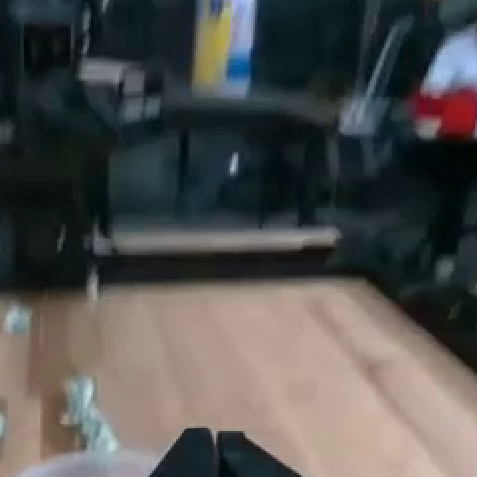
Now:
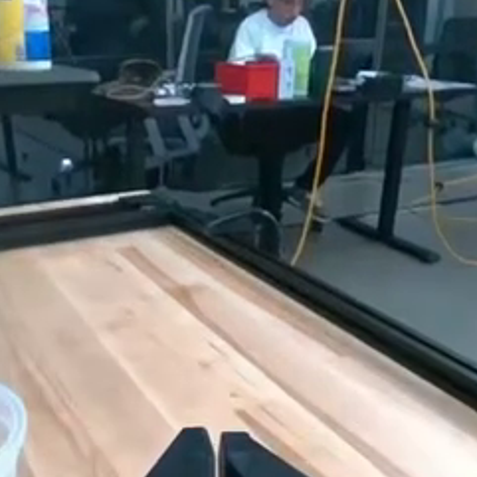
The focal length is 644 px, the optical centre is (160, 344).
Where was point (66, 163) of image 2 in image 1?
[233, 168]
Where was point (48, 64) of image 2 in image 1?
[246, 84]
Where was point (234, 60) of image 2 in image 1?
[432, 83]
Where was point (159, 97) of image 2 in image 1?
[345, 118]
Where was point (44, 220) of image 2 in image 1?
[226, 257]
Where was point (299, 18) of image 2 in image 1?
out of view
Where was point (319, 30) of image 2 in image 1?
out of view
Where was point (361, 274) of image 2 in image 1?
out of view
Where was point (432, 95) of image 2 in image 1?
out of view
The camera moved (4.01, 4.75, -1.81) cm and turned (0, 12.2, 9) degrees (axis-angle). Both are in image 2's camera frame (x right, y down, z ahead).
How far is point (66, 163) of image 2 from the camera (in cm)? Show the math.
In image 1: (233, 168)
Lens distortion: small
With the camera's turn undone = (233, 168) rotated by (0, -12.2, -9) degrees = (67, 169)
Shift in y = 169 - 163 = 6 px, too small to triangulate
Depth by eye ≈ 322.7 cm
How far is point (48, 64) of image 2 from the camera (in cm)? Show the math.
In image 1: (246, 84)
Lens distortion: small
With the camera's turn undone = (246, 84) rotated by (0, -12.2, -9) degrees = (67, 84)
Shift in y = 84 - 64 = 20 px
Pixels from centre = 84 - 344 = -260 px
Depth = (focal length * move down - pixels from centre * move ahead) / shift = (644 * 4.75 - (-260) * (-1.81)) / 20 = (3059 - 470.6) / 20 = 2588.4 / 20 = 129.4 cm
